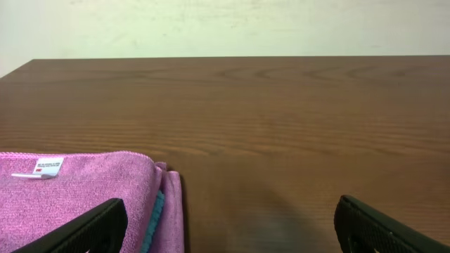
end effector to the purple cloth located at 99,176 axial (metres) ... 0.084
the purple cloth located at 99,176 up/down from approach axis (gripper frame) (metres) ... down 0.051
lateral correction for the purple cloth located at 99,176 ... left
